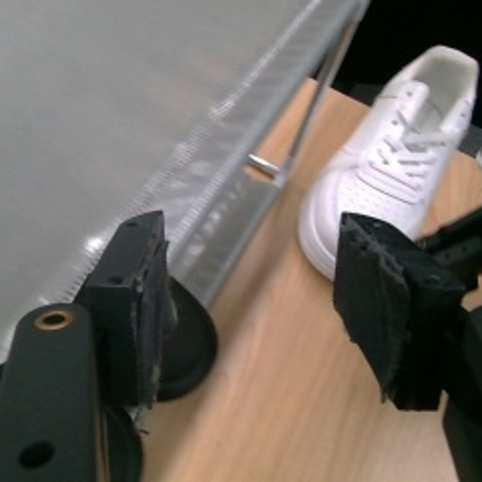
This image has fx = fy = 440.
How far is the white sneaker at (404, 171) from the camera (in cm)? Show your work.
True span: about 9.0 cm
Endpoints: (354, 134), (432, 191)
Span in the image = sqrt((432 - 354)^2 + (191 - 134)^2) = 97 px
Distance = focal length * true span / span in the image = 440 * 9.0 / 97 = 40.8 cm
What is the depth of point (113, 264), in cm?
8.4
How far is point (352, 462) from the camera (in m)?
0.31
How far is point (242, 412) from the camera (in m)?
0.32
